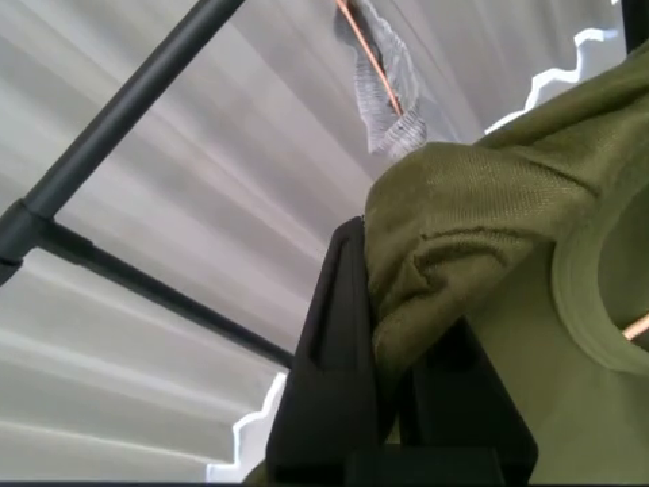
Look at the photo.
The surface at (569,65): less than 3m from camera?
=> Yes
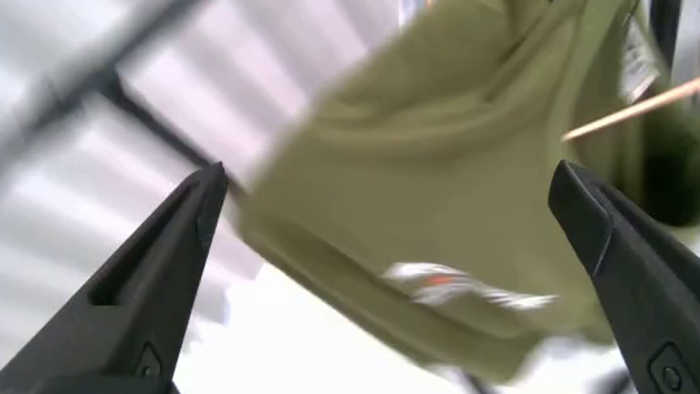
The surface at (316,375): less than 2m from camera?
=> Yes
